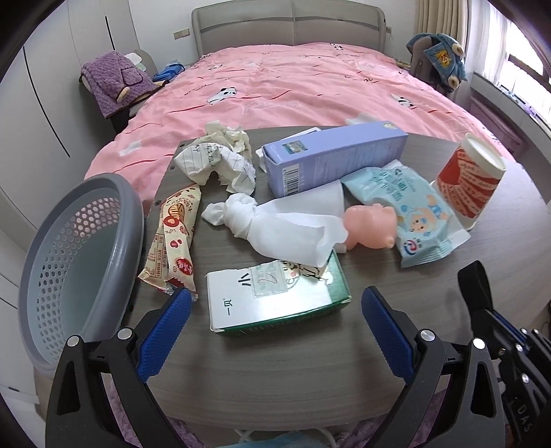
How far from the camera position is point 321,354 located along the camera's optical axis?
0.387 feet

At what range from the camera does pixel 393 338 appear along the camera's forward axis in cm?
7.1

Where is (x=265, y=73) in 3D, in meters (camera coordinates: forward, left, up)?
(0.676, 0.045, 0.658)

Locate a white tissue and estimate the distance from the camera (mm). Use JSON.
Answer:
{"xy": [276, 224], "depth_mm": 138}

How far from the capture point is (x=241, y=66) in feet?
2.60

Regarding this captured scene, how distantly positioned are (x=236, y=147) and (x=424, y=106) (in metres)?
0.64

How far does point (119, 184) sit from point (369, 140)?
25.7 cm

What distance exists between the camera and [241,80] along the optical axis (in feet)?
1.96

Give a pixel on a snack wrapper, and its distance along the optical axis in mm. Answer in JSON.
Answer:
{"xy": [174, 238], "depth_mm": 126}

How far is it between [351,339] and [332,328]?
1.5cm

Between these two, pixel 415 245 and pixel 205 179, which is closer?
pixel 415 245

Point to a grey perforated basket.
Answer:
(79, 255)

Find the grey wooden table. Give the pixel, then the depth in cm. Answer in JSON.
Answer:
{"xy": [276, 372], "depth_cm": 11.3}

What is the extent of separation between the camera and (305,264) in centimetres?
12.1

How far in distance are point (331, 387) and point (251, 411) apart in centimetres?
5.3

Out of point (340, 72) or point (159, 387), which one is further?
point (340, 72)

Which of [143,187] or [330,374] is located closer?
[330,374]

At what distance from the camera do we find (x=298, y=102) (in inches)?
17.82

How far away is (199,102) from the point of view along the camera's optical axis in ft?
1.70

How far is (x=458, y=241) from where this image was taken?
0.12 meters

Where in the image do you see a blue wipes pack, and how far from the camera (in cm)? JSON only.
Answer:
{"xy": [406, 203], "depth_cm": 14.5}

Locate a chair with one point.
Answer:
[148, 62]

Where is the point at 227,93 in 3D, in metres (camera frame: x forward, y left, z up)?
(0.515, 0.147, 0.422)
